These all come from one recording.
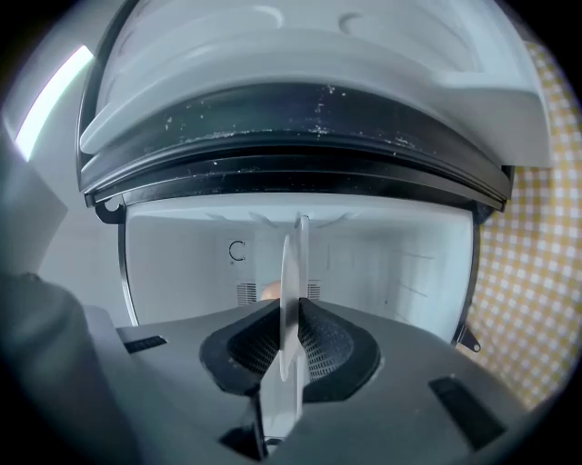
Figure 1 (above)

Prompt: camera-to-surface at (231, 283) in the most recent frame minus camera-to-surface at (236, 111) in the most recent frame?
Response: 26.3 centimetres farther.

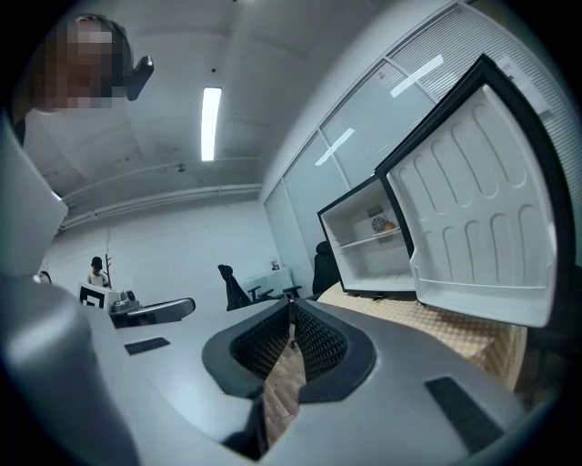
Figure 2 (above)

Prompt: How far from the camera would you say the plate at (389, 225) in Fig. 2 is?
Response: It's roughly 49.0 centimetres from the lens.

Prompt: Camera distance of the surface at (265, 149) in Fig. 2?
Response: Approximately 264.1 centimetres.

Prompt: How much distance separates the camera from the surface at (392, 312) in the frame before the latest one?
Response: The camera is 23.2 centimetres from the surface at (392, 312) in the frame before the latest one.

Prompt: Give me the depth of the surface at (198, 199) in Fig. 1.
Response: 9.7 centimetres from the camera.

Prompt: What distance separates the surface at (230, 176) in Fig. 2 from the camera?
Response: I'd estimate 294.8 centimetres.

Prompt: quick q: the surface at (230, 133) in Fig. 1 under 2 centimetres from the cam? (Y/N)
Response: N

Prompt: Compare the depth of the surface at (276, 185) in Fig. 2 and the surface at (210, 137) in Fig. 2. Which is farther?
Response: The surface at (276, 185) in Fig. 2, by depth.

